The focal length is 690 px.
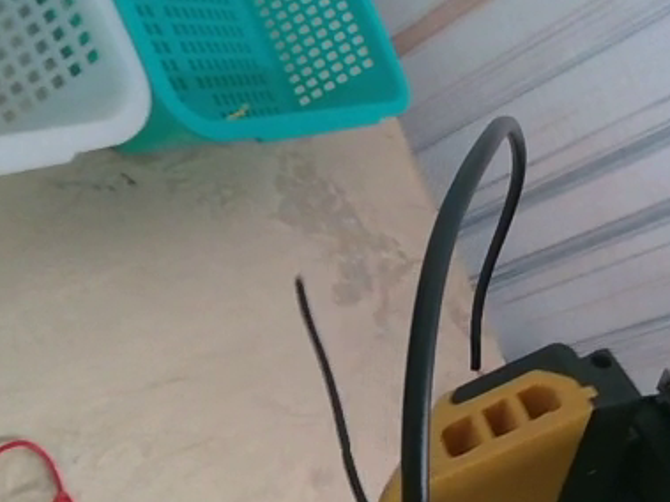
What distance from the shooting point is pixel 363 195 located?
2.220 feet

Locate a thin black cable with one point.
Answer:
(430, 336)

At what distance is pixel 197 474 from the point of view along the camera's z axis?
442mm

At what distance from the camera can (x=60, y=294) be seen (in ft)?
1.391

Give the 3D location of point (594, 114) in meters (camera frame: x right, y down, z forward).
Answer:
(0.274, -0.145, 0.711)

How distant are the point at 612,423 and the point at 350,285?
44.4 centimetres

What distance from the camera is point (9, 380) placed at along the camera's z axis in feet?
1.265

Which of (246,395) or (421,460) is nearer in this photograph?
(421,460)

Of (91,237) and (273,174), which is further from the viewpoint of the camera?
(273,174)

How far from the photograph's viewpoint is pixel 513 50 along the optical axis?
74.9 cm

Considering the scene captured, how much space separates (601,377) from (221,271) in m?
0.371

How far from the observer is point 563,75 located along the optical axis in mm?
723

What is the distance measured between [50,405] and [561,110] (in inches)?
22.68

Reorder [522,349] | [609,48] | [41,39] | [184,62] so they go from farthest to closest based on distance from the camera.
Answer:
[522,349] > [609,48] > [184,62] > [41,39]

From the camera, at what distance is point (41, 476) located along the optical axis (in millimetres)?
378

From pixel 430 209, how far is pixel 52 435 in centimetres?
47.2

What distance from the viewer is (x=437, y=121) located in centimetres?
82.0

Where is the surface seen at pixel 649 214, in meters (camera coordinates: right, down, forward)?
(0.332, -0.039, 0.700)
